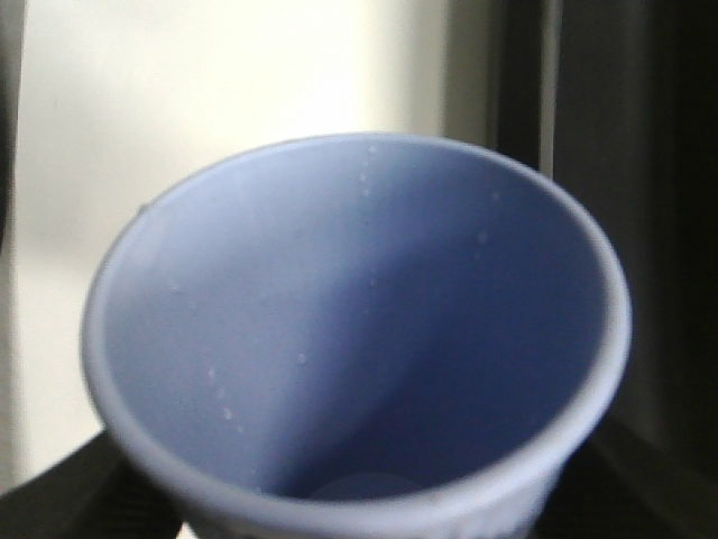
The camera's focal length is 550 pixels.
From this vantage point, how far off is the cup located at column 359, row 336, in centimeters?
15.3 centimeters
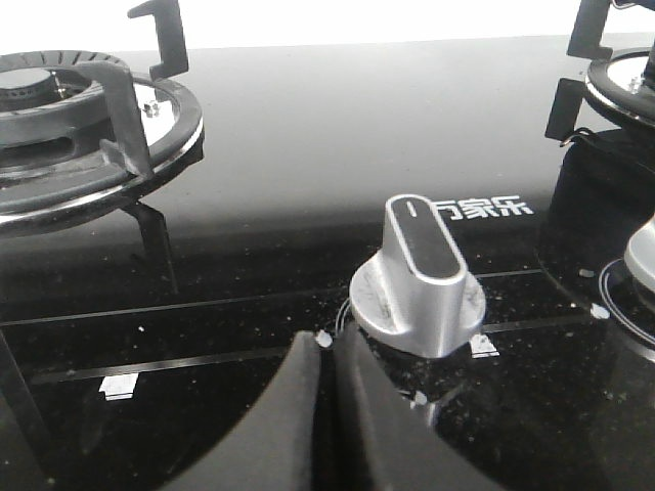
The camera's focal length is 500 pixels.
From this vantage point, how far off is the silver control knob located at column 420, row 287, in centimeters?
13.4 centimeters
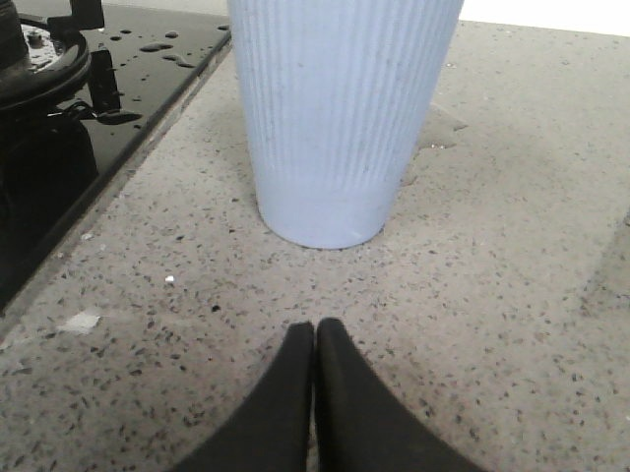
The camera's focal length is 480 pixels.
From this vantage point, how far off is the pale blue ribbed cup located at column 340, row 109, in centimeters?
14.5 centimeters
